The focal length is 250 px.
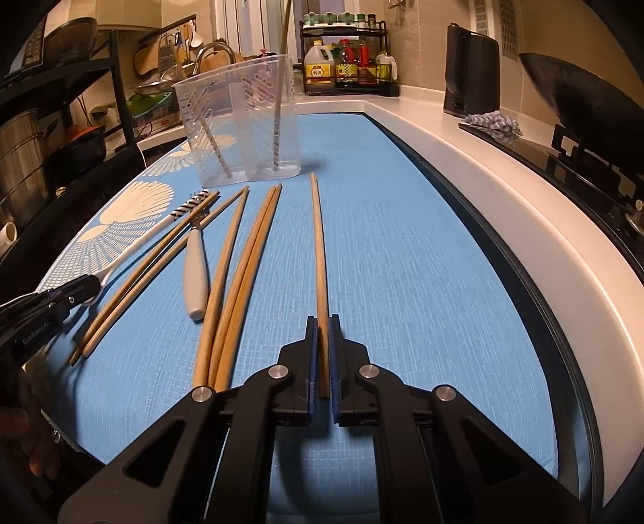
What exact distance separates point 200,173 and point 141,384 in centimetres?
27.5

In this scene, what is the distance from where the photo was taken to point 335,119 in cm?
57.2

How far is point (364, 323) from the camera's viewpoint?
131 mm

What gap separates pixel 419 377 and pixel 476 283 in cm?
8.3

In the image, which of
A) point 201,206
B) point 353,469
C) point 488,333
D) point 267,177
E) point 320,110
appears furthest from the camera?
point 320,110

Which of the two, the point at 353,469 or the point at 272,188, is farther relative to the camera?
the point at 272,188

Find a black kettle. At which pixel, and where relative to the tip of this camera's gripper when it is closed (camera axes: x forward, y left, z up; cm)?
[469,81], offset (23.6, -33.2, 44.7)

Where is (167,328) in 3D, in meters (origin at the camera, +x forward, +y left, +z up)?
(0.129, 0.097, -0.040)

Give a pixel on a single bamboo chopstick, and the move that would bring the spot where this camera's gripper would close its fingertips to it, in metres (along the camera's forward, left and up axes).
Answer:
(319,250), offset (0.047, 0.003, 0.046)

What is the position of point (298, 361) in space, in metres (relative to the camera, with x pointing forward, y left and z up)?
(0.083, 0.008, -0.035)

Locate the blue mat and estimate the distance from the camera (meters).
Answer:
(403,262), 0.165 meters

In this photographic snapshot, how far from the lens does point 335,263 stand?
0.552ft

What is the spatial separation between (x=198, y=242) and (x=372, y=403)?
6.76 inches

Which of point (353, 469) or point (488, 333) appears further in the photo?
point (488, 333)

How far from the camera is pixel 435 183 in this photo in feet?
0.829

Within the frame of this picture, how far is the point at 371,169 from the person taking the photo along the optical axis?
0.295 m

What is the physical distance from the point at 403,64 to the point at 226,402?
1.131 m

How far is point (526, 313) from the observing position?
0.385ft

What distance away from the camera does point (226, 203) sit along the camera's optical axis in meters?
0.242

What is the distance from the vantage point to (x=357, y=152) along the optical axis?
34.7 cm

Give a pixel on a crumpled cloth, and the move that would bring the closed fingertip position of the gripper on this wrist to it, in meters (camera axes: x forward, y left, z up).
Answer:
(491,123), offset (0.237, -0.358, 0.332)

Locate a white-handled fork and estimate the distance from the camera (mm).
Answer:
(195,278), 144 mm

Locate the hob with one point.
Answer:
(588, 183)
